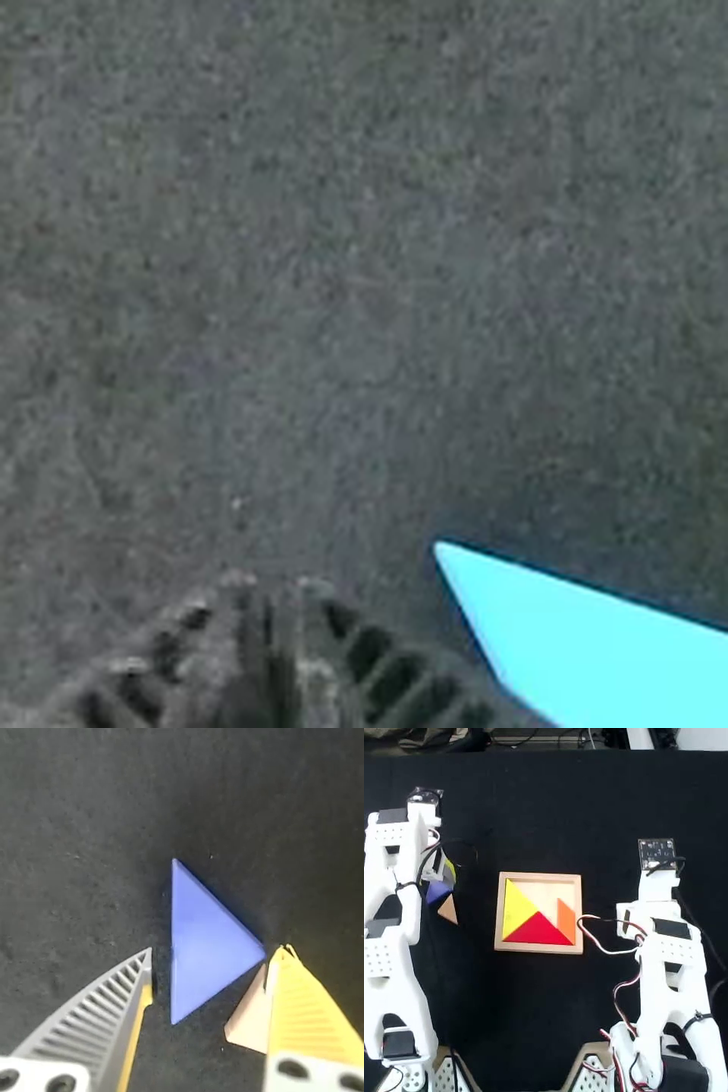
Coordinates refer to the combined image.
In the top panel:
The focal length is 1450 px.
With point (149, 655) set to zero depth, point (184, 389) sits at 0.047 m.
In this image, the depth of the light-blue triangle seen at (636, 675) is roughly 0.155 m.
The estimated depth of point (531, 517) from the camera is 0.165 m.
By my estimate, point (21, 623) is 0.160 m from the camera.
